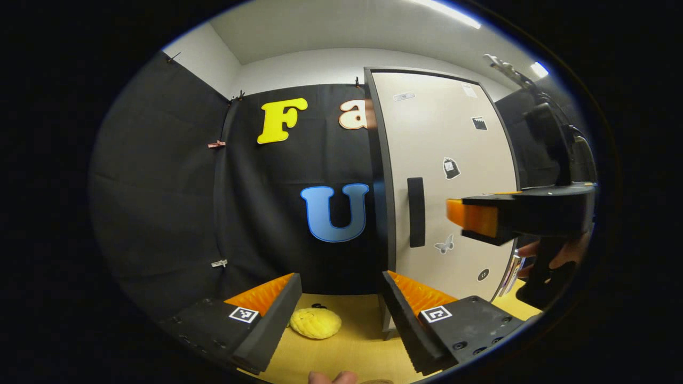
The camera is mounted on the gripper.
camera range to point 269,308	8.0 cm
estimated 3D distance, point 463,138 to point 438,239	26.8 cm
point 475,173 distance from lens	29.8 cm
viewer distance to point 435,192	31.4 cm
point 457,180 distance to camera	30.6 cm
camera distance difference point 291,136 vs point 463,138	52.7 cm
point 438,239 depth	30.9 cm
